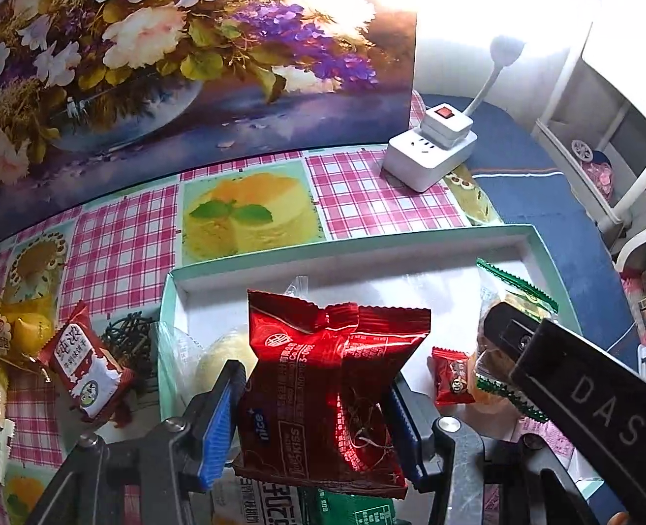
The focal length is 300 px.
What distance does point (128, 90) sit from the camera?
19.3 centimetres

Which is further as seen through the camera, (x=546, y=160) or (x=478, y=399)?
(x=546, y=160)

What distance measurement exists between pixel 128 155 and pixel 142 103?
0.183 ft

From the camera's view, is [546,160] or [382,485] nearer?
[382,485]

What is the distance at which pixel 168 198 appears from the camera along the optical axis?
0.816ft

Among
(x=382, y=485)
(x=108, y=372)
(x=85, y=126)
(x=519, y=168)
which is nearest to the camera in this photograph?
(x=382, y=485)

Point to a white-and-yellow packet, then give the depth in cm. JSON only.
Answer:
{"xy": [256, 522], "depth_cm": 10.7}

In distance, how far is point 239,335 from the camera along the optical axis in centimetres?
14.9

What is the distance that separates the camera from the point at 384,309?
0.341ft

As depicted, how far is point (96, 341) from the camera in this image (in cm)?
16.7

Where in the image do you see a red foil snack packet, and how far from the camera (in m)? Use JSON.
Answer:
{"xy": [329, 385], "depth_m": 0.089}

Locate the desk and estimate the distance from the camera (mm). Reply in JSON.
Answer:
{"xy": [123, 246], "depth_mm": 221}

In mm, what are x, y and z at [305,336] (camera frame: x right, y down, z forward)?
(-6, 26, 104)

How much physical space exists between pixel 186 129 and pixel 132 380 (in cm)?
21.5

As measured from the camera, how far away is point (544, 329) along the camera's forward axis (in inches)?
2.31

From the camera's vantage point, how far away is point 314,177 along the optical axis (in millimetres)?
264

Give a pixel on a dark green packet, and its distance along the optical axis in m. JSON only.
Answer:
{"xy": [353, 513], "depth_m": 0.113}

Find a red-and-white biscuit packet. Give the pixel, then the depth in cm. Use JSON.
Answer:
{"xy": [86, 360], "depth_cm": 14.7}

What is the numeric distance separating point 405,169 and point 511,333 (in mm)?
192

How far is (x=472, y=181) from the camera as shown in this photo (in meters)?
0.28

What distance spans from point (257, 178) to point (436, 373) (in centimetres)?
21.6

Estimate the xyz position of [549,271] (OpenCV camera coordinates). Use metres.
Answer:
(0.188, 0.003, 0.199)

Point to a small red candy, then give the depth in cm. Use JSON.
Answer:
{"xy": [452, 377], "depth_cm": 16.2}
